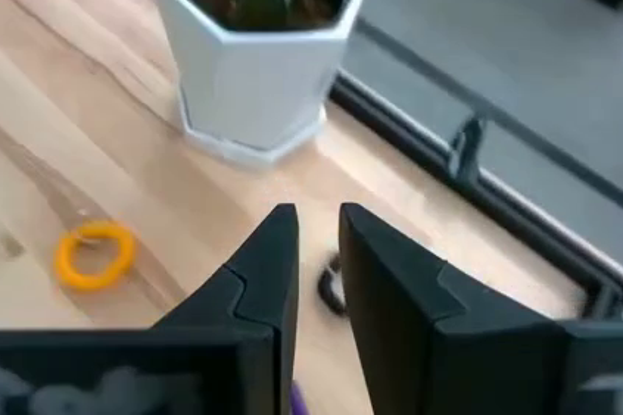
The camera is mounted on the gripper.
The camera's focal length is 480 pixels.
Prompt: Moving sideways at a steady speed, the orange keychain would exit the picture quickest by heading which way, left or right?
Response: Left.

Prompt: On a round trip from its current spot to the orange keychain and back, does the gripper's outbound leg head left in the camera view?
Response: Yes.

